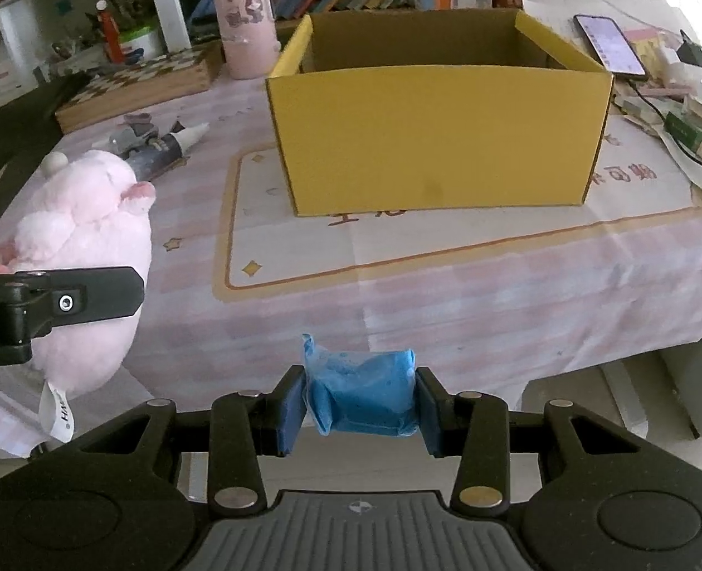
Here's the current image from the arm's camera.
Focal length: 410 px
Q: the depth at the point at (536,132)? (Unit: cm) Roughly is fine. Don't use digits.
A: twenty-six centimetres
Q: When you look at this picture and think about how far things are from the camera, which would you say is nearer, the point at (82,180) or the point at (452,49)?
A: the point at (82,180)
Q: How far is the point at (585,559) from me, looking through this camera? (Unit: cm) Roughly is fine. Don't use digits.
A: four centimetres
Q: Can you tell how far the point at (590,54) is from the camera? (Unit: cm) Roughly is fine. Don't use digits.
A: forty-seven centimetres
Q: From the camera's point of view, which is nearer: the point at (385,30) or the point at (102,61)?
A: the point at (385,30)
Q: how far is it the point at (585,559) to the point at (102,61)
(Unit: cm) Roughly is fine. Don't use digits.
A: one hundred seven centimetres
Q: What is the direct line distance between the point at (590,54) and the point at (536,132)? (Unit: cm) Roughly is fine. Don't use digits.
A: thirty-eight centimetres
